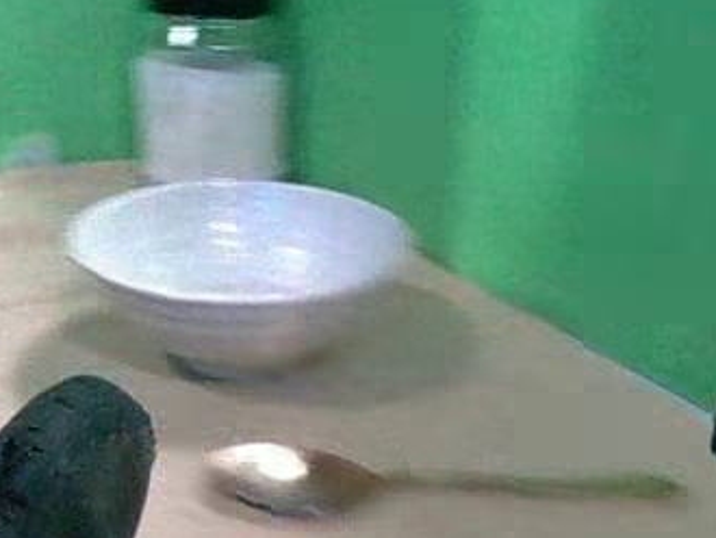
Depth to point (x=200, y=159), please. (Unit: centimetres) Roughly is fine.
63 cm.
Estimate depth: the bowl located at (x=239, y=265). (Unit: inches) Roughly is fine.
19 in.
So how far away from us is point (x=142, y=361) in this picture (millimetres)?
422 mm.
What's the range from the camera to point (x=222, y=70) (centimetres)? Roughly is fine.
62 cm.
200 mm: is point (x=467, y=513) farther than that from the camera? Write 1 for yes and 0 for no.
1
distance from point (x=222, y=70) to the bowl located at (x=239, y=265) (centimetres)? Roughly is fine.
20 cm.
